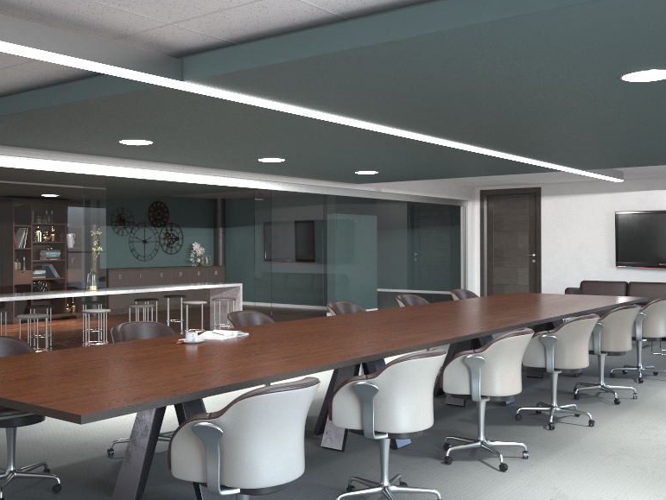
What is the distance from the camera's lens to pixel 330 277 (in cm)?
970

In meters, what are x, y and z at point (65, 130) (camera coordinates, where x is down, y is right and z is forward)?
(-0.82, -1.85, 5.22)

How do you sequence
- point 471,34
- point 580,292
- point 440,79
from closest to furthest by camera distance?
point 471,34
point 440,79
point 580,292

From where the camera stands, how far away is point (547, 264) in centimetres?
1211

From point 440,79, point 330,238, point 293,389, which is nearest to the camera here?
point 293,389

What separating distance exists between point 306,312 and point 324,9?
255 inches

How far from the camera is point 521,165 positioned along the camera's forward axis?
25.3 feet

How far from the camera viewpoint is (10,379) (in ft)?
9.91

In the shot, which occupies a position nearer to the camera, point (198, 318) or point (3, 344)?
point (3, 344)

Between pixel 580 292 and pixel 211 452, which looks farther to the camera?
pixel 580 292

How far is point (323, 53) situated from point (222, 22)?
1.54 ft

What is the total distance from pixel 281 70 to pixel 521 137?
2787 mm

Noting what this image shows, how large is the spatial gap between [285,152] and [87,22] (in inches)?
133

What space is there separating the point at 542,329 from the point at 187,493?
174 inches

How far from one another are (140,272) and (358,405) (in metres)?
11.2

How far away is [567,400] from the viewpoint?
6.17 meters

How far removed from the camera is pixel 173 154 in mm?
6602

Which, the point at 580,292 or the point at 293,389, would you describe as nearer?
the point at 293,389

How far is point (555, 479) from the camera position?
4.09 m

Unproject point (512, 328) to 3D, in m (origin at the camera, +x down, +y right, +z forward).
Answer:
(0.52, 1.18, 5.09)

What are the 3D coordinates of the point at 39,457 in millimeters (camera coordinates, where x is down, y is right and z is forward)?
(1216, -1722, 4452)

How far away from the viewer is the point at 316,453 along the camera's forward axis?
4560mm

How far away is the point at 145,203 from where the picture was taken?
1470cm
